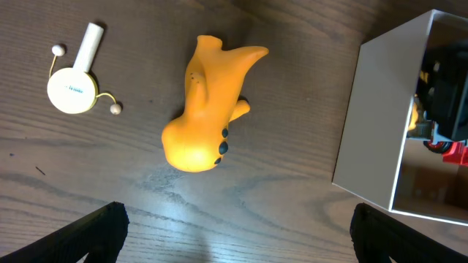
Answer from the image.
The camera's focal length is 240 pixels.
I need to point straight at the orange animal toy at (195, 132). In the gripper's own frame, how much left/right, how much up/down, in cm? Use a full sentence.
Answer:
The sideways and vertical offset from the gripper's axis to the orange animal toy at (195, 132) is 3.8 centimetres left and 2.8 centimetres down.
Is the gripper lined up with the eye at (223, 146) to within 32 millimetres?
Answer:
Nope
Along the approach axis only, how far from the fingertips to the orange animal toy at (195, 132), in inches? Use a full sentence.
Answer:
Ignoring sideways offset, the orange animal toy at (195, 132) is ahead of the fingertips along the approach axis by 5.2 inches.
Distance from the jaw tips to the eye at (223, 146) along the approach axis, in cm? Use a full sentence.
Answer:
In the pointing direction, the distance still to close between the jaws and the eye at (223, 146) is 13.4 centimetres.
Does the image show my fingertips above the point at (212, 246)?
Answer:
Yep.
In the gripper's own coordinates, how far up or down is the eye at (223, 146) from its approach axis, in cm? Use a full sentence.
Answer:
In the gripper's own frame, the vertical correction needed to align with the eye at (223, 146) is 4.4 centimetres down.
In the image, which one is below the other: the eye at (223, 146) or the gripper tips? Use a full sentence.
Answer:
The gripper tips appear below the eye at (223, 146) in the image.
